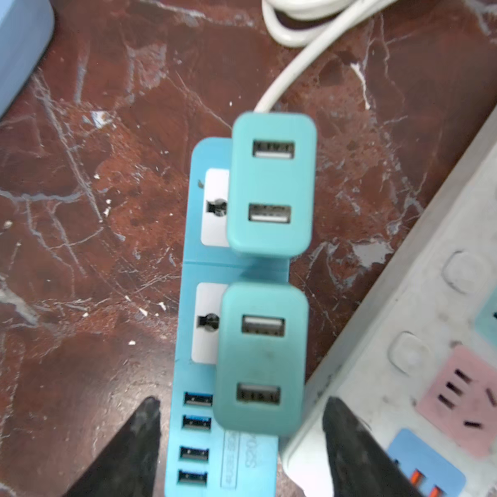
Q1. With +z pointing forward from the camera, does the teal adapter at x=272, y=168 have the lesser z coordinate compared with the teal power strip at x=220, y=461?
A1. Yes

Q2. In image coordinates where y increases downward, which object has the bigger y value: the teal adapter or the teal power strip?
A2. The teal power strip

Q3. With a depth crop keeping only points closer than some threshold, which of the teal adapter or the teal power strip could be kept while the other is removed?
A3. The teal adapter

